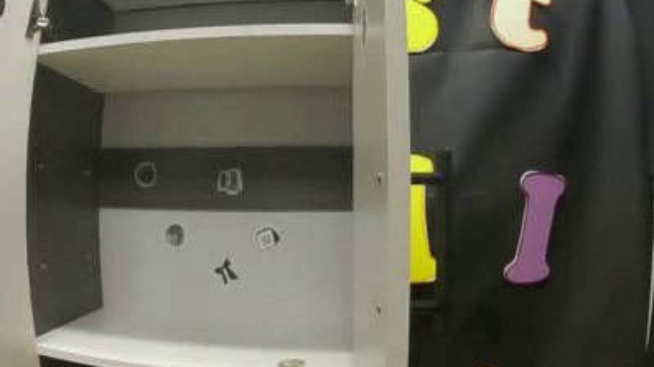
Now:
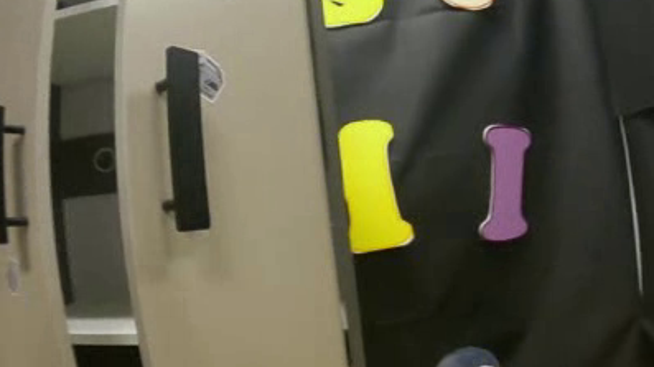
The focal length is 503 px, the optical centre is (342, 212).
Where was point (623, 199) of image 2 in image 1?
[644, 254]
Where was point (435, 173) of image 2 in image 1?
[469, 213]
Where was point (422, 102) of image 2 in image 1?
[465, 140]
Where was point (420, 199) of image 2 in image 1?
[450, 237]
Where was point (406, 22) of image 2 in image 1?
[458, 55]
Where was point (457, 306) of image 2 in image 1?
[471, 338]
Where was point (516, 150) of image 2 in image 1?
[549, 197]
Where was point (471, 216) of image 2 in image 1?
[498, 257]
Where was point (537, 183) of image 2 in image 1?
[565, 231]
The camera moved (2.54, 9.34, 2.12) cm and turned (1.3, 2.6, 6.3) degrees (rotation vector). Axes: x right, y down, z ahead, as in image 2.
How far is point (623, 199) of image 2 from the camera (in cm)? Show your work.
Same point in image 1: (644, 254)
Lens distortion: too large to triangulate
Estimated depth ≈ 104.6 cm
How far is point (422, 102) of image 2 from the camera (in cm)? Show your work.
Same point in image 1: (465, 140)
Lens distortion: too large to triangulate
Estimated depth ≈ 101.6 cm
